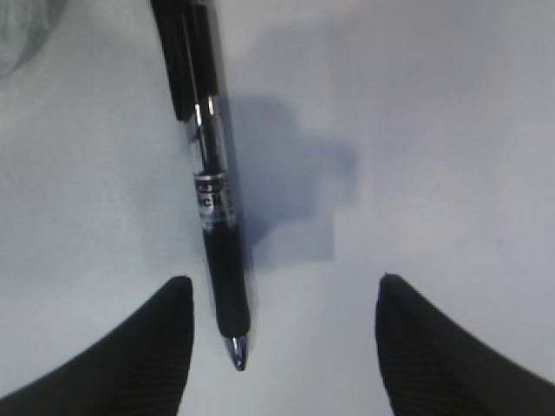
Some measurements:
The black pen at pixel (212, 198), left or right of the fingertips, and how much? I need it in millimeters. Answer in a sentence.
The lateral offset of the black pen at pixel (212, 198) from the gripper fingertips is 23 mm to the left.
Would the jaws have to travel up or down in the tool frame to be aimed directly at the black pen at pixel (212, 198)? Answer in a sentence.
For pointing at the black pen at pixel (212, 198), the required vertical shift in the end effector's frame is up.
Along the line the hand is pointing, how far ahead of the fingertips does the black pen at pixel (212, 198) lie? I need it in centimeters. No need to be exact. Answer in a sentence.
The forward offset of the black pen at pixel (212, 198) from the gripper's fingertips along the approach axis is 2 cm.
